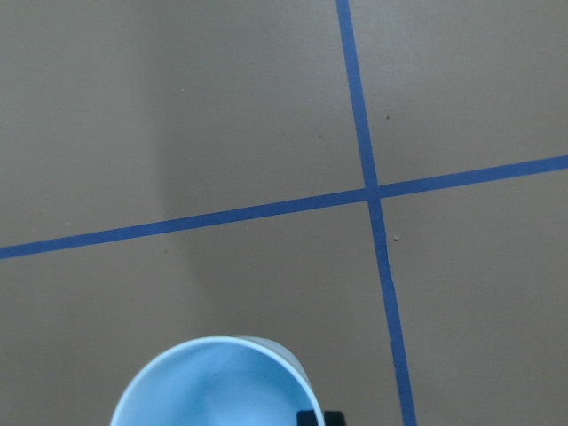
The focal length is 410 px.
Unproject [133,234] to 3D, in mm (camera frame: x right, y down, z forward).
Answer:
(-129, 20, 350)

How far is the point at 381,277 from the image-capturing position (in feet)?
1.052

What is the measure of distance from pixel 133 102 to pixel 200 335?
0.679ft

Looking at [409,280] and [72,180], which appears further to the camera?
[72,180]

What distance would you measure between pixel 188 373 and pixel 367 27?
0.933 feet

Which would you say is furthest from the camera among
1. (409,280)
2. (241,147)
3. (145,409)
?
(241,147)

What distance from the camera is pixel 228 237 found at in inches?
13.33

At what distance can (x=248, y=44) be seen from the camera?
34.1cm

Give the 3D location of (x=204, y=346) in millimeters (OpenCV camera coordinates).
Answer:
(-43, 73, 220)

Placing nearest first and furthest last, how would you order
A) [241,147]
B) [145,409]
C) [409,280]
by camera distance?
1. [145,409]
2. [409,280]
3. [241,147]

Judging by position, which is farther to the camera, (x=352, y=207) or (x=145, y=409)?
(x=352, y=207)

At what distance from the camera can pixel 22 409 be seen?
0.359m

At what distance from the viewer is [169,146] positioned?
0.348 meters

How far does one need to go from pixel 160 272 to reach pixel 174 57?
0.183 m

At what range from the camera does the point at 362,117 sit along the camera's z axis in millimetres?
327

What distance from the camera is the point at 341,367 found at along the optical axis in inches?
12.71

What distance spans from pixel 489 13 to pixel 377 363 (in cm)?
28.6

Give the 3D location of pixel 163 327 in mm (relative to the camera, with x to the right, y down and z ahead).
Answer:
(-101, 97, 344)

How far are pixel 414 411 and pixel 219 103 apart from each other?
29.0 centimetres

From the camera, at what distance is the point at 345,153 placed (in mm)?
328

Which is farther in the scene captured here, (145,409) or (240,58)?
(240,58)

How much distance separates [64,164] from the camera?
0.360 metres

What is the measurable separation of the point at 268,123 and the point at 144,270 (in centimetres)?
16.2
